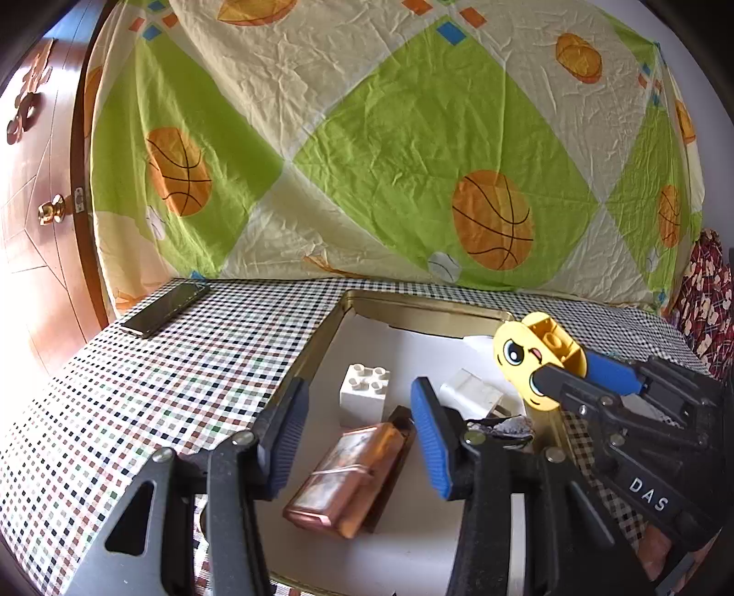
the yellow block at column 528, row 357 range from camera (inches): 5.5
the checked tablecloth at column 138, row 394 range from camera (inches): 8.2
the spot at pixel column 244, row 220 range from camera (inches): 15.9
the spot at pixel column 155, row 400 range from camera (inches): 8.2
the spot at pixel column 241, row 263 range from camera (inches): 16.9
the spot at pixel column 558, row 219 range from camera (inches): 14.6
